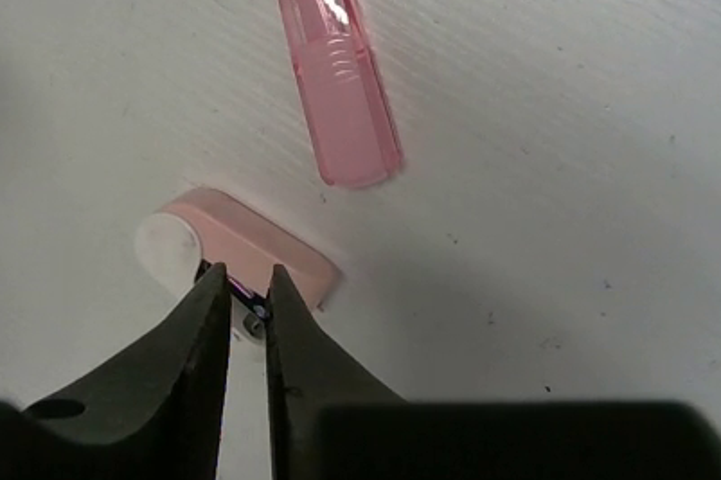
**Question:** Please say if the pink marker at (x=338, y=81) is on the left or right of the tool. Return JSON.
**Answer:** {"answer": "right"}

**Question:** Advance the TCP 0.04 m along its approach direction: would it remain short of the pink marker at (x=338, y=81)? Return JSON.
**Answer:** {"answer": true}

